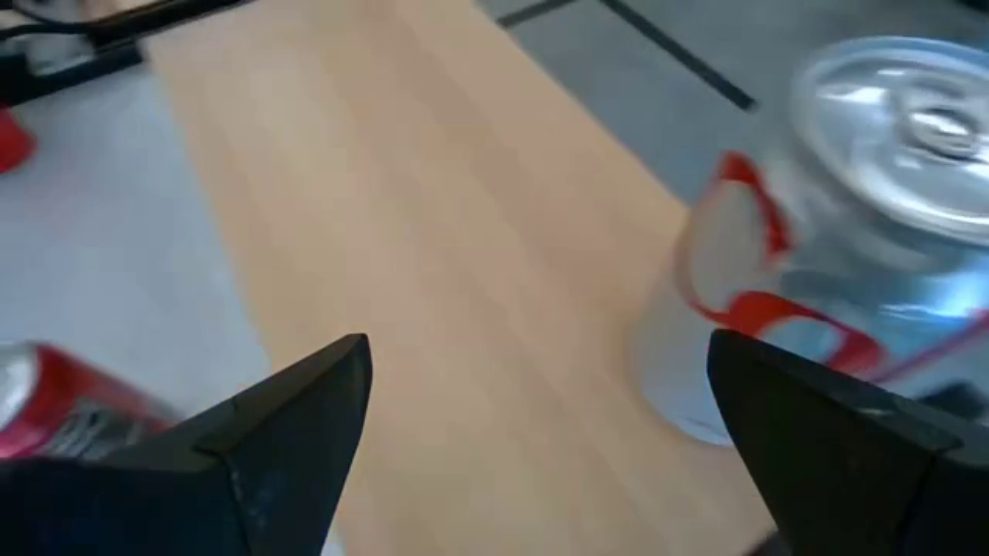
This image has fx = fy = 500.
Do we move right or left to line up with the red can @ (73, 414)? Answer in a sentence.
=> The lateral correction needed for the red can @ (73, 414) is to the left.
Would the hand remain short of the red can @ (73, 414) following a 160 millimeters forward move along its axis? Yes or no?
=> no
